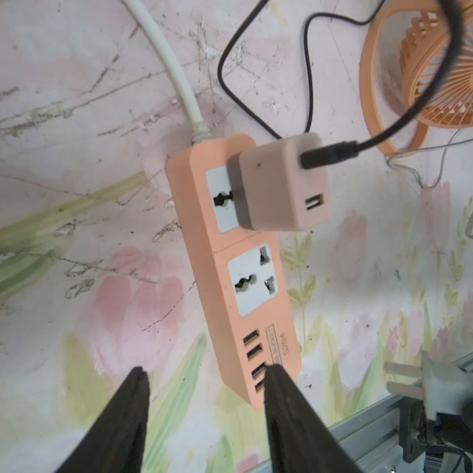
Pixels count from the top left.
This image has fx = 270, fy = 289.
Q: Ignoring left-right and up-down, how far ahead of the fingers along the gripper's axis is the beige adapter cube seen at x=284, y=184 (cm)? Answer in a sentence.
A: The forward distance from the fingertips along the gripper's axis to the beige adapter cube seen at x=284, y=184 is 5.0 centimeters.
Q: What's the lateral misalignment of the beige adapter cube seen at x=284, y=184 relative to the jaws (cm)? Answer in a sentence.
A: Seen from the wrist camera, the beige adapter cube seen at x=284, y=184 is offset from the fingertips by 3.4 centimeters right.
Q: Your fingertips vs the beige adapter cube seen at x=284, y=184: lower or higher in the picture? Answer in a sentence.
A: The fingertips are lower in the picture.
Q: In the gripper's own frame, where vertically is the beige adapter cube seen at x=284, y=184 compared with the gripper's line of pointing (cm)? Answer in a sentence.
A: To bring the jaws onto the beige adapter cube seen at x=284, y=184 vertically in the wrist view, the gripper should travel 5.3 centimeters up.
